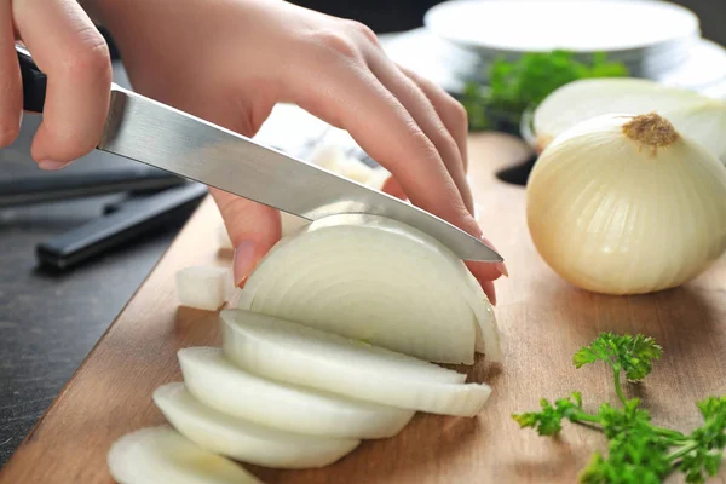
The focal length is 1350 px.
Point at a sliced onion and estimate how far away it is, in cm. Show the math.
Pixel: (345, 366)
Endpoints: (224, 334), (483, 404)
Apparent span = √((483 − 224)² + (404 − 334)²) = 268 px
True span ≈ 8.1 cm
Distance from the camera = focal length × true span ÷ apparent span = 1350 × 8.1 ÷ 268 = 40.8 cm
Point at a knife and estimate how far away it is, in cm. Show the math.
Pixel: (241, 163)
Endpoints: (23, 84), (499, 258)
Apparent span = √((499 − 23)² + (258 − 84)²) = 507 px
True span ≈ 16.3 cm
Distance from the camera = focal length × true span ÷ apparent span = 1350 × 16.3 ÷ 507 = 43.4 cm
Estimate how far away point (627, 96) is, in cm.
59.8
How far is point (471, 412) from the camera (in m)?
0.416
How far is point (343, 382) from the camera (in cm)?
40.2
